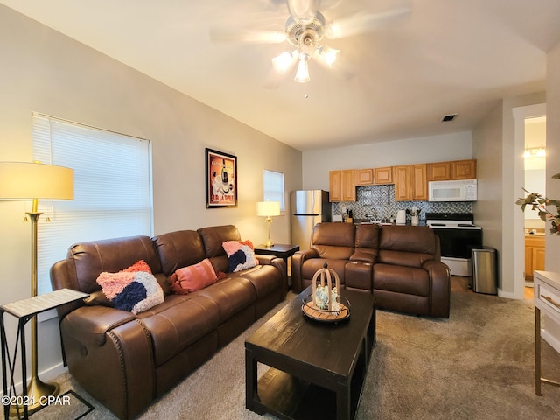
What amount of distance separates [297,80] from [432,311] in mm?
2793

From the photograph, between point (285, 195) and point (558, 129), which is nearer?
point (558, 129)

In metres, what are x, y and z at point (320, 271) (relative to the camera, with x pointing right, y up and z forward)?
(0.30, -0.45, 1.73)

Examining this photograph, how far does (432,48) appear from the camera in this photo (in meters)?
2.08

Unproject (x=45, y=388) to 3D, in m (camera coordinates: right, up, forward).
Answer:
(-1.59, -1.21, 1.60)

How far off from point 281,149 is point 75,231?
153 inches

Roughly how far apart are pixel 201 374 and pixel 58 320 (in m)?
1.23

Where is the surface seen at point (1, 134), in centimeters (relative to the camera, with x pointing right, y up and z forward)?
(-193, 52, 163)

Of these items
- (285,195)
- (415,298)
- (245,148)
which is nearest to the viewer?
(415,298)

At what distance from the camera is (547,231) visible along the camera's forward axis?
231 centimetres

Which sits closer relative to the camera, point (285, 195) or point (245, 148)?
point (245, 148)

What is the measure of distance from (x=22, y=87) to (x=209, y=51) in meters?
1.41

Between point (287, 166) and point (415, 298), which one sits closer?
point (415, 298)

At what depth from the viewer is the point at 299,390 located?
1.58m

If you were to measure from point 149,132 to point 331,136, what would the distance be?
3337 millimetres

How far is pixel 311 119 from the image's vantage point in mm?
3812

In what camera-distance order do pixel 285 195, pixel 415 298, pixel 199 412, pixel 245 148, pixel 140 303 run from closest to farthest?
pixel 199 412 → pixel 140 303 → pixel 415 298 → pixel 245 148 → pixel 285 195

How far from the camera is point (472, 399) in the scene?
1571 mm

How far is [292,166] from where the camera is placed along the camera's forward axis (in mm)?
5629

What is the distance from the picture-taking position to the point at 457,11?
1680 millimetres

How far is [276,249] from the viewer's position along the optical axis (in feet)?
11.6

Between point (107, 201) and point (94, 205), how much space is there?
11cm

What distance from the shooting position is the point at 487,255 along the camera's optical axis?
131 inches
